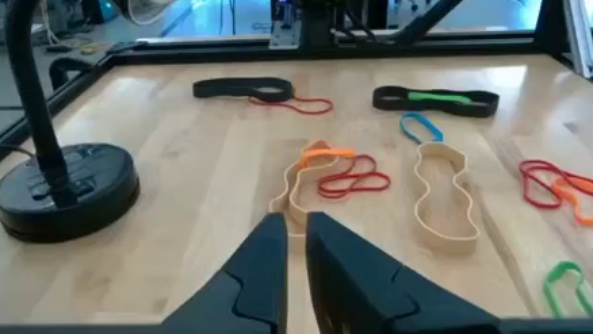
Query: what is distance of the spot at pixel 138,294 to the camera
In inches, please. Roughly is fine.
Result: It's roughly 12 in from the lens.
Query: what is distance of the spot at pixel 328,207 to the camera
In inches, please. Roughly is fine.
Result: It's roughly 15 in from the lens.
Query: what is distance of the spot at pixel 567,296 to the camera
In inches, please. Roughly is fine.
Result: It's roughly 12 in from the lens.
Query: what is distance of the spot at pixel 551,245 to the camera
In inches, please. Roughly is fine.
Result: It's roughly 14 in from the lens.
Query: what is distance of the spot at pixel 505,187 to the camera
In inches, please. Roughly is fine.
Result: It's roughly 16 in from the lens.
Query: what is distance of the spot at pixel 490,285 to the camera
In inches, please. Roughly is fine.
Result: It's roughly 12 in from the lens.
